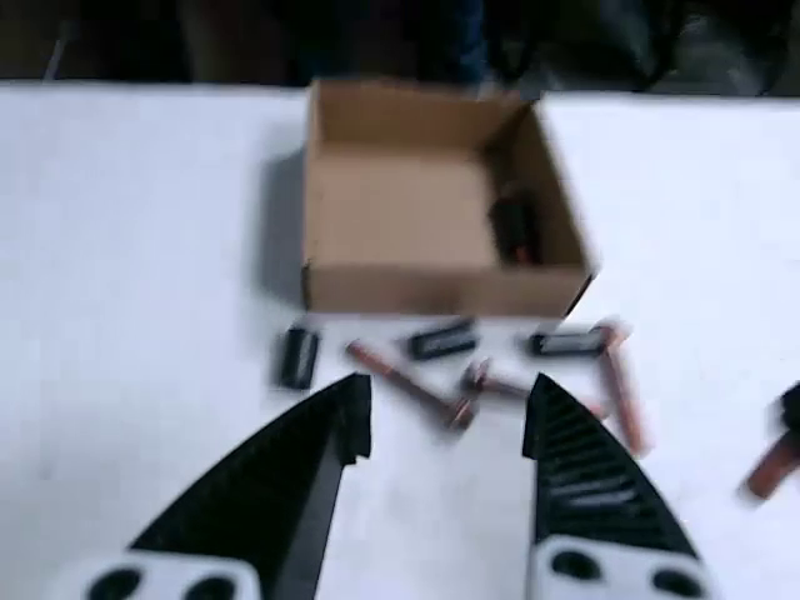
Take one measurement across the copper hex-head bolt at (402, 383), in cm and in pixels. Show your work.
Real size ≈ 6.8 cm
Opposite edges: (356, 360), (472, 419)
Size in the image = √((472 − 356)² + (419 − 360)²) = 130 px
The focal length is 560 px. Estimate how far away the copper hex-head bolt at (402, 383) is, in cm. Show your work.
Depth = focal length × real size / size in the image = 560 × 6.8 / 130 = 29.3 cm
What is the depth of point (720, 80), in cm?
190.3
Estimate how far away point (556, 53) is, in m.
1.860
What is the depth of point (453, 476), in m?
0.270
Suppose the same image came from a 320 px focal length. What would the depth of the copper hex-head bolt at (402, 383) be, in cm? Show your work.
Depth = focal length × real size / size in the image = 320 × 6.8 / 130 = 16.7 cm
